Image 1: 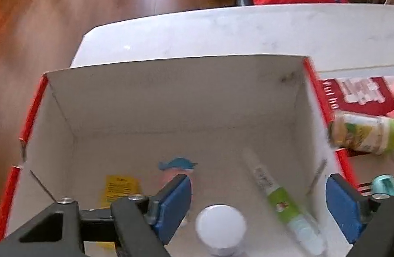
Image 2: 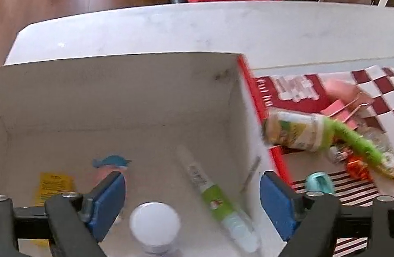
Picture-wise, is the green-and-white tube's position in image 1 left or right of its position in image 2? Right
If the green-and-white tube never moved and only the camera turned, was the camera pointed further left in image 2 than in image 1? No
